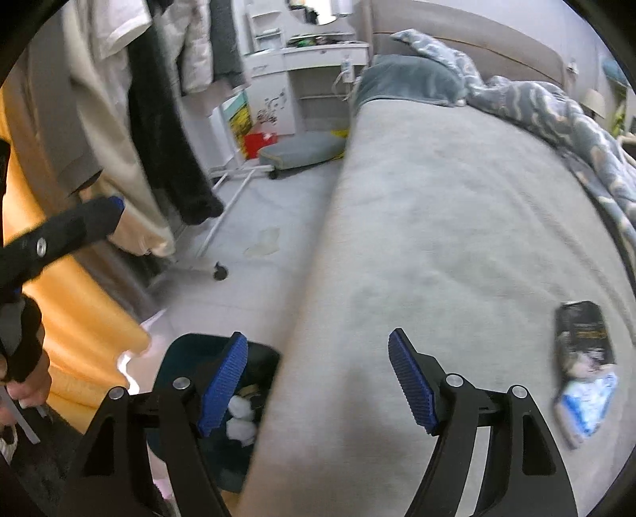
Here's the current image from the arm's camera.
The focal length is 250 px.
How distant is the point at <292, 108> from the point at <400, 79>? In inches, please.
approx 33.6 in
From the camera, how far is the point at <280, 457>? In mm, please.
120 mm.
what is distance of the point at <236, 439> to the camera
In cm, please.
Somewhere near 44.0 cm.
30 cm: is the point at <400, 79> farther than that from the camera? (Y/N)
Y
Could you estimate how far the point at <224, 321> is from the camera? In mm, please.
Maybe 681 mm.
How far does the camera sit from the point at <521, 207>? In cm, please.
Somewhere near 22.6 cm.
